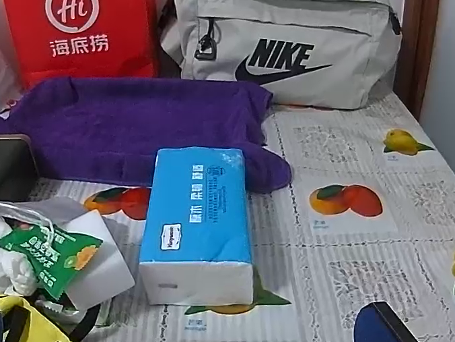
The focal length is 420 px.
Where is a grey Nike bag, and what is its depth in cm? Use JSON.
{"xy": [282, 46], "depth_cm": 56.0}
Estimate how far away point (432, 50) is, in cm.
66.5
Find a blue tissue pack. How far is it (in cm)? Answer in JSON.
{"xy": [198, 224], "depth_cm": 33.2}
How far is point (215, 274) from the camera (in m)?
0.315
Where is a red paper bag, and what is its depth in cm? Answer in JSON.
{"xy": [80, 9], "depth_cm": 57.8}
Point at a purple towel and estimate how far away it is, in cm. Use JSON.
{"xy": [130, 127], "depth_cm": 57.1}
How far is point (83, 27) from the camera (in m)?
0.597
